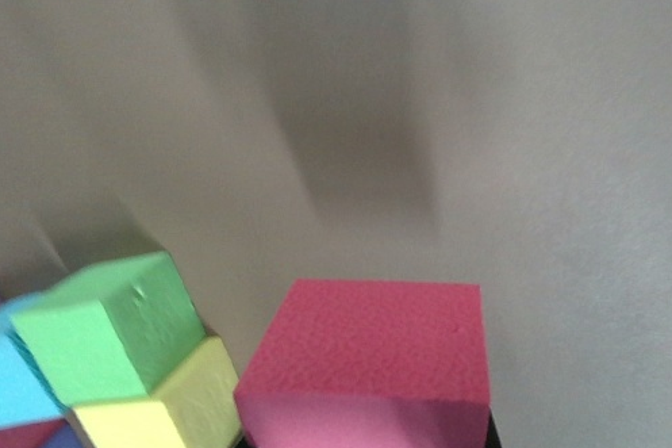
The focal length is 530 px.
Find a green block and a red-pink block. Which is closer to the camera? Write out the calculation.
Green block: pixel (110, 332), depth ≈ 26.8 cm
Red-pink block: pixel (361, 395), depth ≈ 11.5 cm
Depths: 11.5 < 26.8
Closer to the camera: red-pink block
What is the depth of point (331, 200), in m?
0.28
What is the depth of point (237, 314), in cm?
32.2
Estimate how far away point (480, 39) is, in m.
0.24
